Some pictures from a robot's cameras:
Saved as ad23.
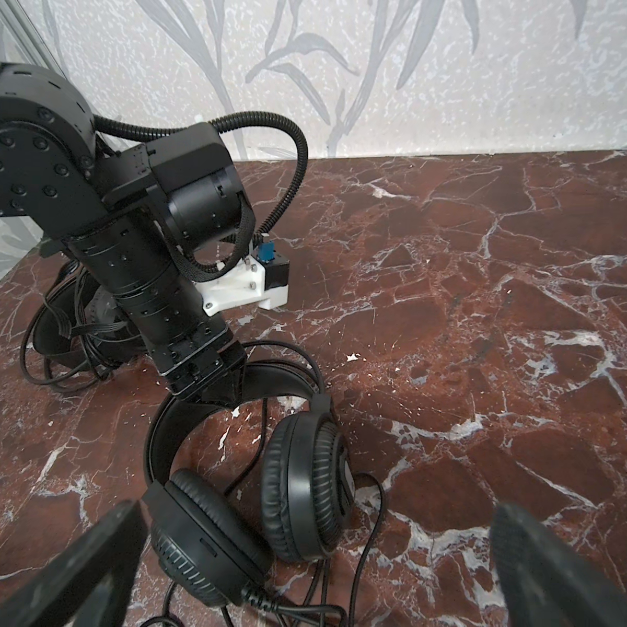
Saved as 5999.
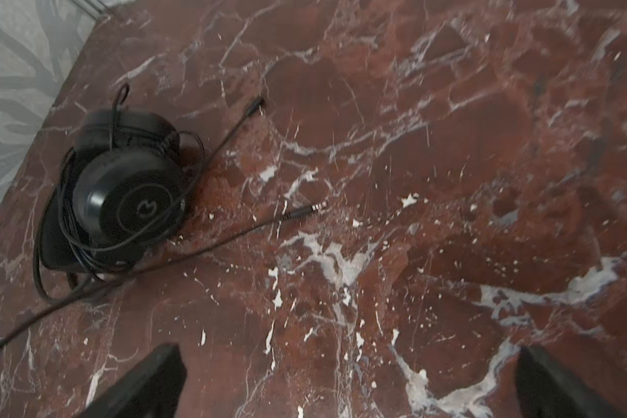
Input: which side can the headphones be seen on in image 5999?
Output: Left
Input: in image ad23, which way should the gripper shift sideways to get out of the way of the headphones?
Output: Right
